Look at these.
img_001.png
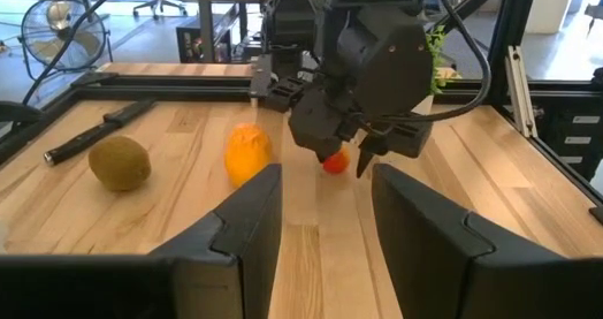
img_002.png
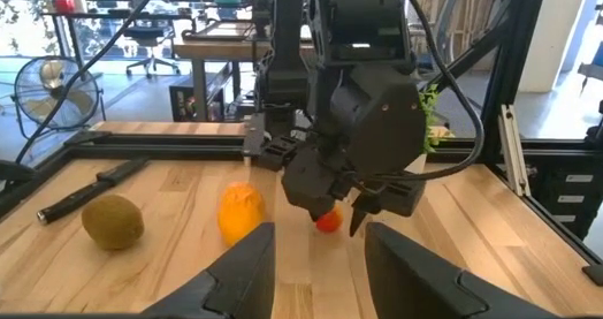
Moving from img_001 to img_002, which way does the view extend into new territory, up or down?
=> Up.
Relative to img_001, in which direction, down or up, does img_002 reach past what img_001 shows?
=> Up.
